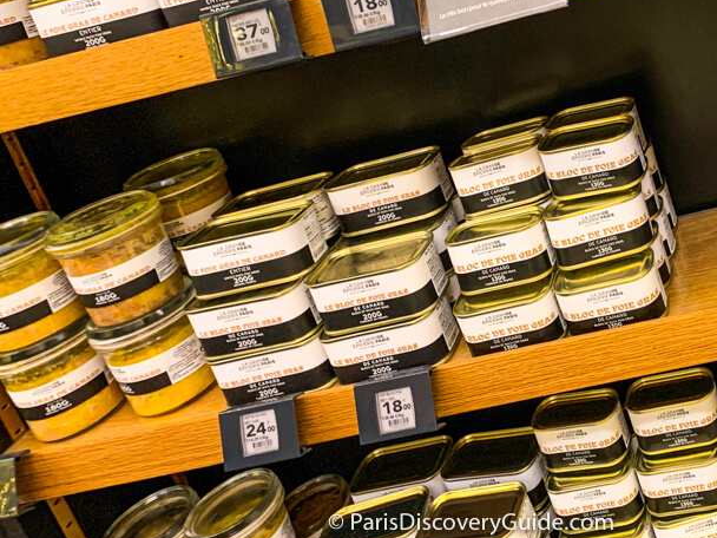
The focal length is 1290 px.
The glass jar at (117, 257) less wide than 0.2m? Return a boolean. true
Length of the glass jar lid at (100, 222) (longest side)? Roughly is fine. roughly 0.08m
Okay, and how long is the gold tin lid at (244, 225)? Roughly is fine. roughly 0.10m
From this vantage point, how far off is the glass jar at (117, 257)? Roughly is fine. roughly 0.89m
